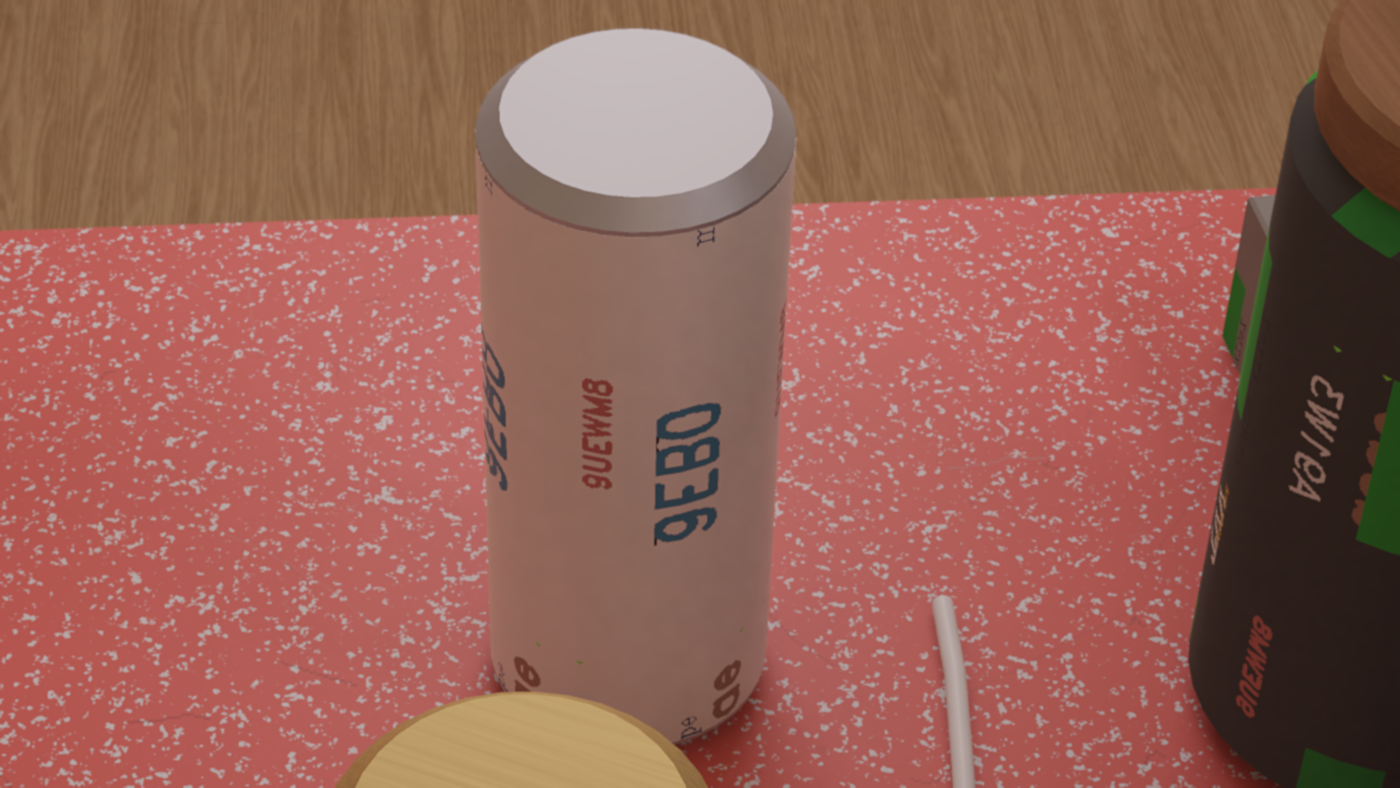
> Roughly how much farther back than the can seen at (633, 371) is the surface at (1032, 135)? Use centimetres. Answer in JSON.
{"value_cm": 173.6}
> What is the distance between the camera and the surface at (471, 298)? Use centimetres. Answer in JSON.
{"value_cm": 68.2}
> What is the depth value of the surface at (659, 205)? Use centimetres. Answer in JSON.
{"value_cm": 49.8}
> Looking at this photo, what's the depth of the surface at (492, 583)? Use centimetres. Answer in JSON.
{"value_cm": 57.9}
